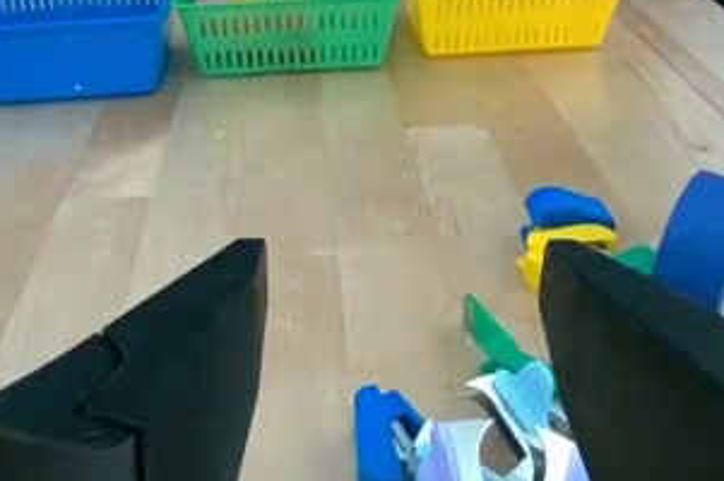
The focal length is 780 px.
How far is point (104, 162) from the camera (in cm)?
43.8
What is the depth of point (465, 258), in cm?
35.0
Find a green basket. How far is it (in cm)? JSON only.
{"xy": [289, 15], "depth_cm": 49.9}
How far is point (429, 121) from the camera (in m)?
0.466
